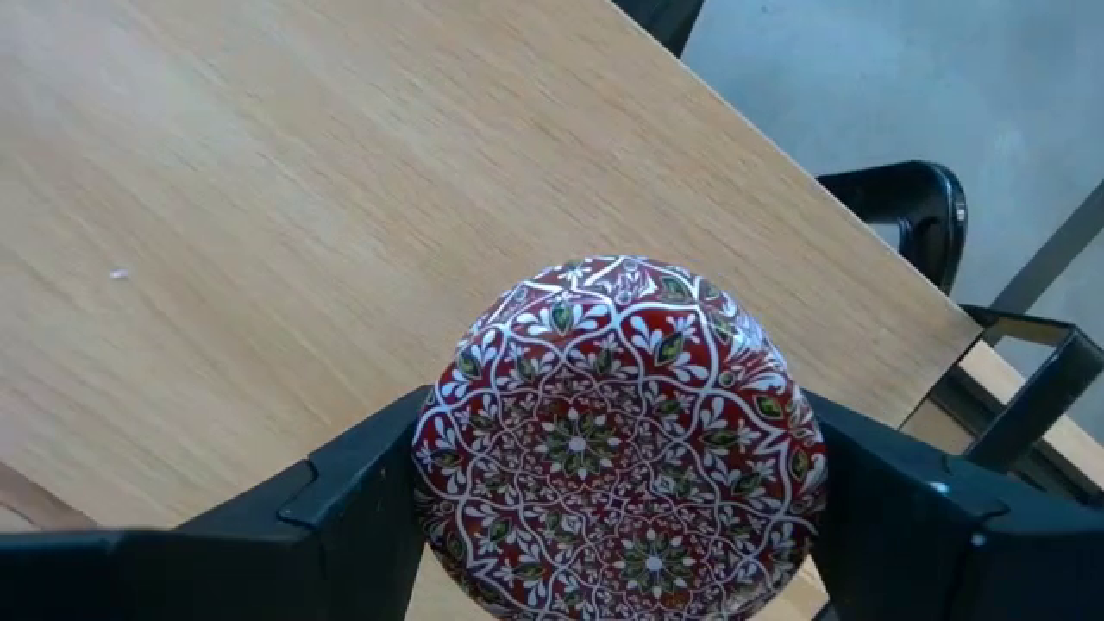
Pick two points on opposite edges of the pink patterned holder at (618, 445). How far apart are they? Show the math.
Physical size ≈ 5.8 cm
Edge pixels: (414, 438), (820, 438)
Size in pixels = 820 - 414 = 406 px
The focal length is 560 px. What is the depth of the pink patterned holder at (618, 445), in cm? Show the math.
Distance = focal length × physical size / size in pixels = 560 × 5.8 / 406 = 8.0 cm
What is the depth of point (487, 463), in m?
0.080
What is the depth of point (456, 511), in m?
0.081
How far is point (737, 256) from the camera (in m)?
0.135
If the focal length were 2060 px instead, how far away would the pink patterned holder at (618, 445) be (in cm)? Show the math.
Distance = focal length × physical size / size in pixels = 2060 × 5.8 / 406 = 29.4 cm
